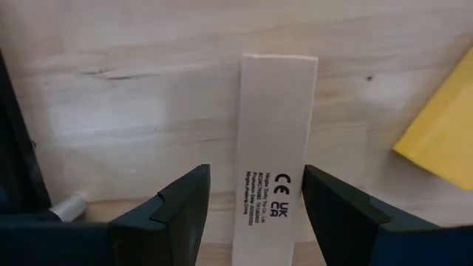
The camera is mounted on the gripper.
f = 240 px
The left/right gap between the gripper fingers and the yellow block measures 67 millimetres to the right.
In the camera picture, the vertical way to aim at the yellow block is up.
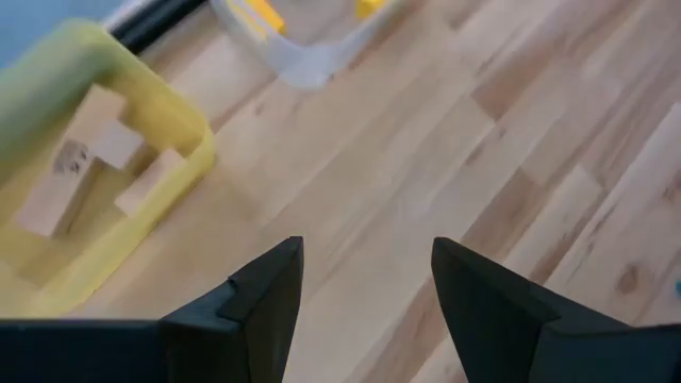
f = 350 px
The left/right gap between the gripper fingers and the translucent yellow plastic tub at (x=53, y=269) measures 233 millimetres to the left.
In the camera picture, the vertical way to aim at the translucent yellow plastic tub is down.
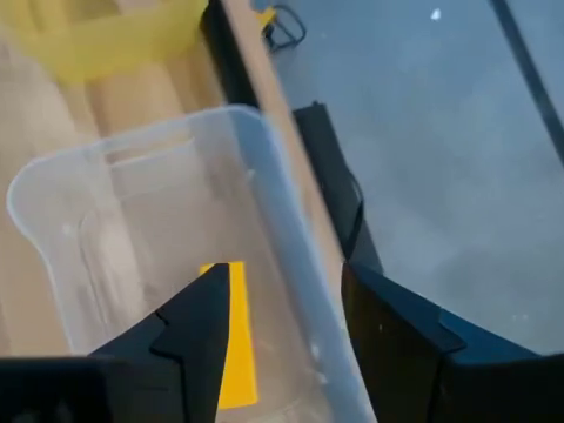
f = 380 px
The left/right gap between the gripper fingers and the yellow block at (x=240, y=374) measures 19 millimetres to the left.
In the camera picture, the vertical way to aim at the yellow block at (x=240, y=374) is down.
